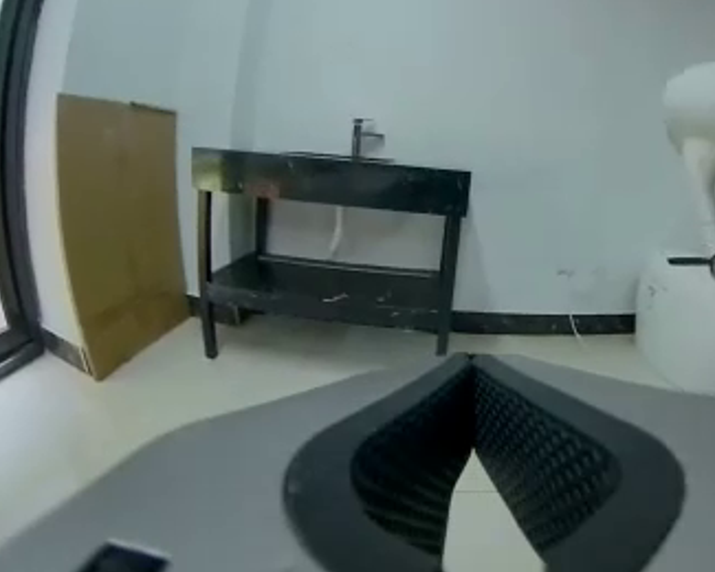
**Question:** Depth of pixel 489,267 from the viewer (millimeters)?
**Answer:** Approximately 1614 millimeters.

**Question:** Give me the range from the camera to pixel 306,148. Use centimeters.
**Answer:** Approximately 162.3 centimeters.

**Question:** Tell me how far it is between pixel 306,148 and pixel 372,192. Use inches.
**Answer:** Approximately 28.5 inches.

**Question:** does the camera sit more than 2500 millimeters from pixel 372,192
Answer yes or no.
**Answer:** No.

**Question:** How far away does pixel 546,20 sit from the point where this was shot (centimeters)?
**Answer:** Approximately 106.1 centimeters.

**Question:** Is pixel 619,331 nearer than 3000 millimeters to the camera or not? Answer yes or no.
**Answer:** Yes.

